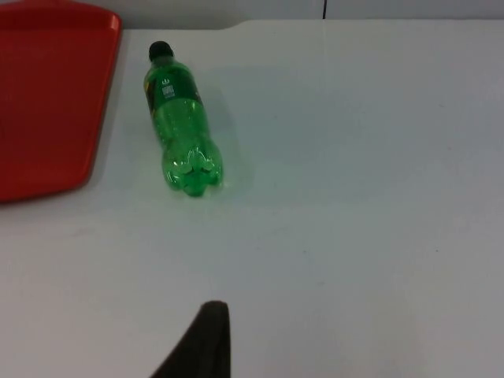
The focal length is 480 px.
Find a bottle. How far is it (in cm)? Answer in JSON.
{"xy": [191, 163], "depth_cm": 47.5}
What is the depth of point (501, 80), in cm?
62.3
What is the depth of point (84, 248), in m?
0.465
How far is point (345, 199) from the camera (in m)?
0.500
